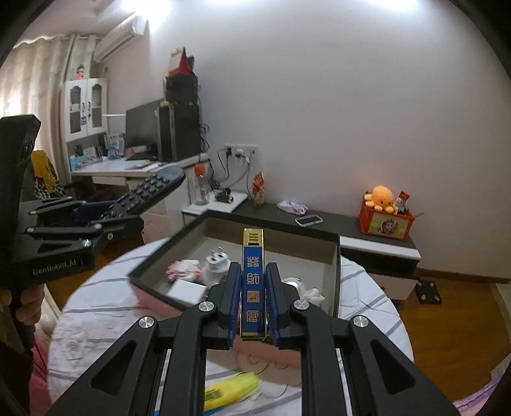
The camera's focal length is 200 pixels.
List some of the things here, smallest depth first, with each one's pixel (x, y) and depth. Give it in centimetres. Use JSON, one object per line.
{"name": "pink storage box", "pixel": [313, 256], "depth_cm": 36.0}
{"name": "orange octopus plush toy", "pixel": [381, 198], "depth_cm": 91.8}
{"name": "red box", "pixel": [398, 226], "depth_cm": 92.2}
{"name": "white smartphone", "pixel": [313, 219], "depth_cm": 116.1}
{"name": "glass bottle", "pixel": [202, 189], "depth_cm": 121.1}
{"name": "black computer monitor", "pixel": [142, 127], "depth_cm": 128.4}

